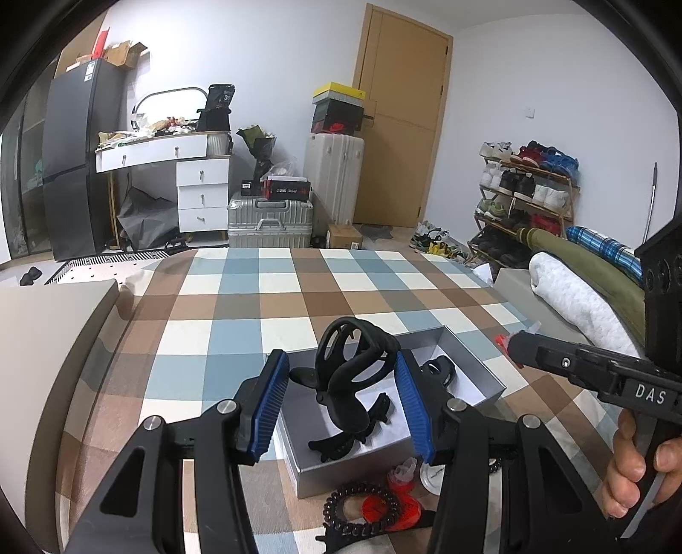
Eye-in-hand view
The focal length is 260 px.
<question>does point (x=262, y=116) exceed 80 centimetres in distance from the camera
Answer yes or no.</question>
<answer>yes</answer>
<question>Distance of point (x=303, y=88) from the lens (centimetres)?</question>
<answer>Depth: 152.5 centimetres.</answer>
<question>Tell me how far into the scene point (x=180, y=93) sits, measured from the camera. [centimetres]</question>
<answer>The depth is 120.0 centimetres.</answer>
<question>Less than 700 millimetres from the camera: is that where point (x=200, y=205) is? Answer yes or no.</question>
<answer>no</answer>
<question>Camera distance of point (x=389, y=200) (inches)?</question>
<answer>Point (x=389, y=200) sits about 89.8 inches away.</answer>
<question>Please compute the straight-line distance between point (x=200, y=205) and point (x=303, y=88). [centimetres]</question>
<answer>Close to 116.3 centimetres.</answer>
